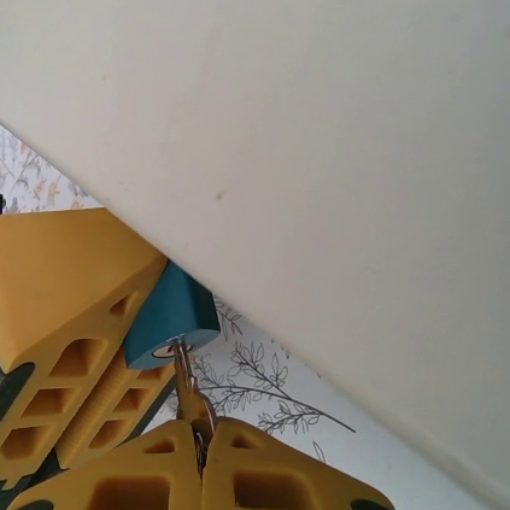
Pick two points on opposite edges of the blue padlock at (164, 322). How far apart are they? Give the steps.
Physical size ≈ 1.5 cm
Edges: (140, 308), (203, 344)
Size in the image = √((203 - 140)² + (344 - 308)²) = 73 px
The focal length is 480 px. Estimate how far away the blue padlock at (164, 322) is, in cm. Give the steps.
Depth = focal length × physical size / size in the image = 480 × 1.5 / 73 = 9.9 cm
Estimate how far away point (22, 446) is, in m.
0.10
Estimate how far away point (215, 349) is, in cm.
17.9
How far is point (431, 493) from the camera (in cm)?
11.2
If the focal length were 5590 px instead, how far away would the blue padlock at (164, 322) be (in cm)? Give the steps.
Depth = focal length × physical size / size in the image = 5590 × 1.5 / 73 = 114.9 cm
